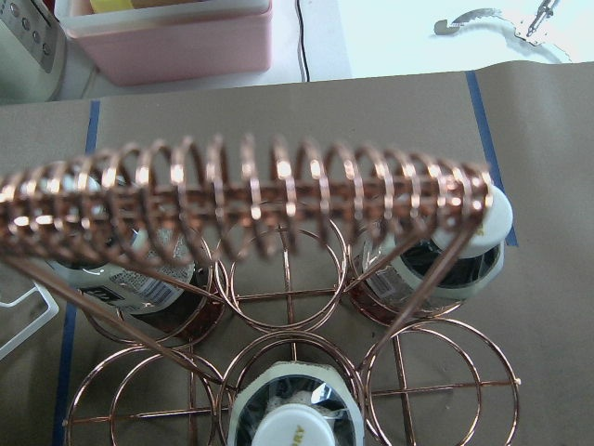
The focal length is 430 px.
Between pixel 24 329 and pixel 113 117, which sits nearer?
pixel 24 329

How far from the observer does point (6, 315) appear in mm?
382

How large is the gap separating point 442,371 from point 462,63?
42.1cm

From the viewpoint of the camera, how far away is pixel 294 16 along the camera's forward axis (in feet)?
2.035

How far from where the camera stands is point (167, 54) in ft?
1.753

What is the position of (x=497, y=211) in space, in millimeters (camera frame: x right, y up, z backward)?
(83, 6, -179)

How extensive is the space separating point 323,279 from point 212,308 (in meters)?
0.102

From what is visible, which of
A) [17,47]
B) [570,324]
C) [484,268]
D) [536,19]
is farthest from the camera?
[536,19]

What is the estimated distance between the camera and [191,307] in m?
0.306

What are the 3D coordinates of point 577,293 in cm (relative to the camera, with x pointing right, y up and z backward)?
(24.6, -5.9, -37.7)

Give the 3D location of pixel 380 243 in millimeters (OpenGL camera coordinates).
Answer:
(46, -10, -237)

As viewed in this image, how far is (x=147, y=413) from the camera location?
0.356m

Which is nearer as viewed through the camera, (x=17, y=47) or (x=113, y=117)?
(x=113, y=117)

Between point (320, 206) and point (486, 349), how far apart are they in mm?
336

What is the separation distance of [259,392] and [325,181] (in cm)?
12.8

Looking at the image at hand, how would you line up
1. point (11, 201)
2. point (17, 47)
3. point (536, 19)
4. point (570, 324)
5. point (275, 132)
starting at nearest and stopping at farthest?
1. point (11, 201)
2. point (570, 324)
3. point (275, 132)
4. point (17, 47)
5. point (536, 19)

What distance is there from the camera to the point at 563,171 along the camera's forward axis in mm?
416

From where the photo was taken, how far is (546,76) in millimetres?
451

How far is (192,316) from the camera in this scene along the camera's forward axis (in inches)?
12.63

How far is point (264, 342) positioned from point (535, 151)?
0.318 m

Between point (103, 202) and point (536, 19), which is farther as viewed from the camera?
point (536, 19)

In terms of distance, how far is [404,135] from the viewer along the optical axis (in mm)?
436

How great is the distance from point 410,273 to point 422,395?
19.1cm
